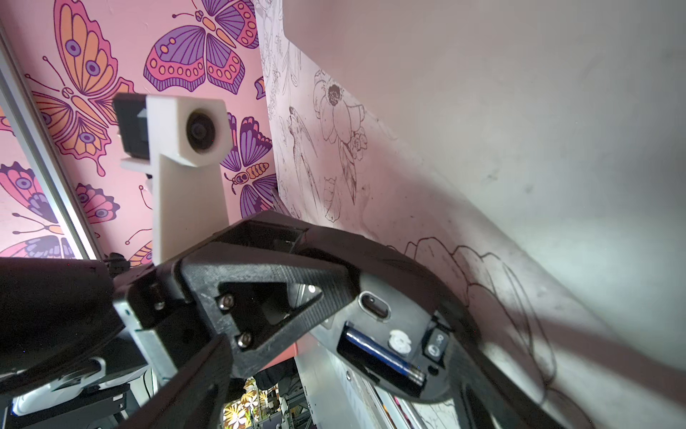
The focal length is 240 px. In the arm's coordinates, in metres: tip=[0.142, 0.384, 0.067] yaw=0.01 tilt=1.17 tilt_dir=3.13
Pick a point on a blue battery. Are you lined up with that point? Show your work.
Blue battery: pixel (356, 337)
Where the gripper would land if lowered vertically: (392, 326)
Gap right in the picture ≈ -0.010 m
Gap up in the picture ≈ -0.014 m
Picture right, in the arm's axes = (cos(yaw), sin(yaw)) = (cos(0.01), sin(0.01)) = (1.000, 0.010)
Picture up, in the arm's axes = (-sin(yaw), cos(yaw)) = (-0.010, 1.000)
Move = gap right · picture right + gap up · picture up = -0.010 · (1.000, 0.010) + (-0.014) · (-0.010, 1.000) = (-0.010, -0.014) m
New position = tip + move = (0.142, 0.384) + (-0.010, -0.014) = (0.132, 0.370) m
Length of the move = √((-0.010)² + (-0.014)²) = 0.017 m
Lined up (within 0.02 m)? 0.017 < 0.02, so yes
